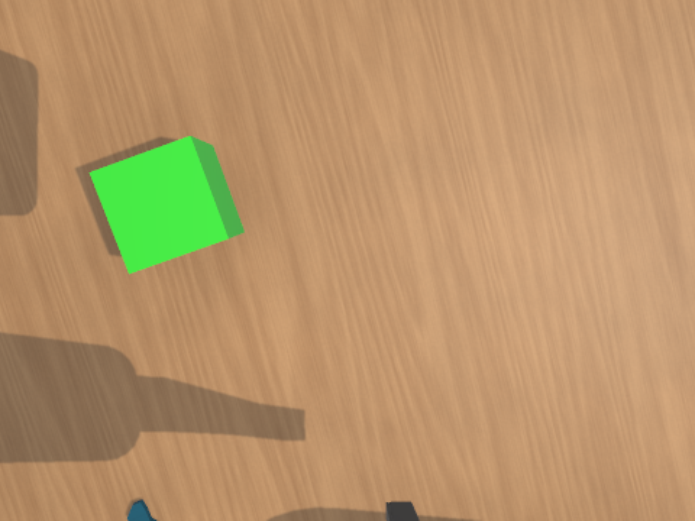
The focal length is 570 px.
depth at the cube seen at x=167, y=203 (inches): 5.2
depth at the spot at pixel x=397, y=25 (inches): 6.0
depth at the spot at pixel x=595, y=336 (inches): 6.4
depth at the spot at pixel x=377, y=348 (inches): 6.4
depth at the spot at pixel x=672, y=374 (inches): 6.5
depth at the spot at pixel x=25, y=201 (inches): 6.1
